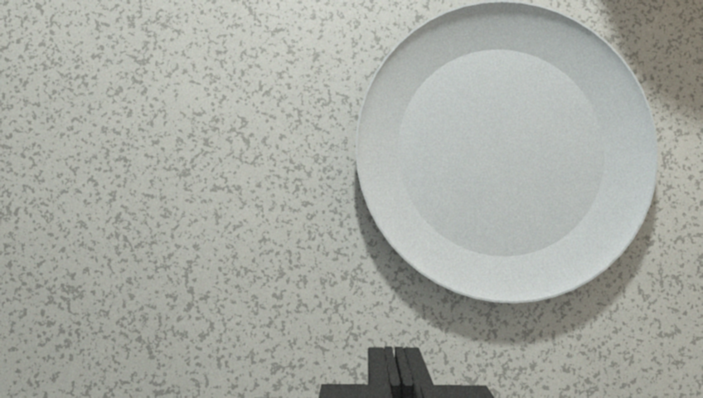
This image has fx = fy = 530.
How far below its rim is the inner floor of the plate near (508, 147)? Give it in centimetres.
~1.3 cm
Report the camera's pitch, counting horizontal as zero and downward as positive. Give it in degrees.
~84 degrees
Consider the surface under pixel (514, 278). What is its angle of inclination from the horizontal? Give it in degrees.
~22 degrees
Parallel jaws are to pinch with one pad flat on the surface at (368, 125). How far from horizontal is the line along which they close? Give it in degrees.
~62 degrees
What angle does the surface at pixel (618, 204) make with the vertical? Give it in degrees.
~68 degrees
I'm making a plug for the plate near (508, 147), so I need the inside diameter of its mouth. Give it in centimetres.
~19.3 cm
